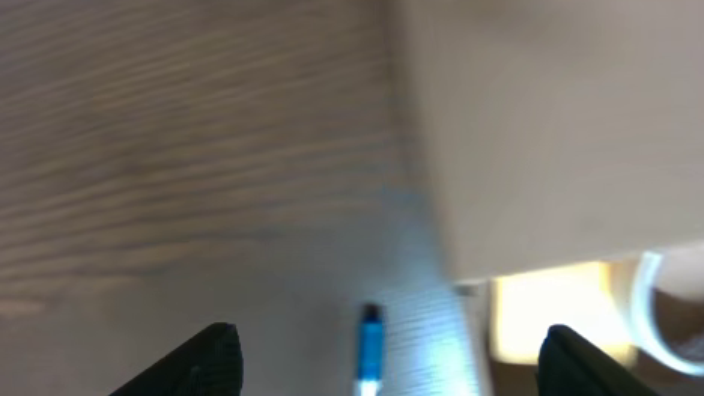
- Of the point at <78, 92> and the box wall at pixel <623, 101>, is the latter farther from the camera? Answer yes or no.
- no
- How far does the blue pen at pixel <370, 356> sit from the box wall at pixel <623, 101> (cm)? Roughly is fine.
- about 21 cm
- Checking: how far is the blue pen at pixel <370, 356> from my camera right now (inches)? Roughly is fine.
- about 12 in
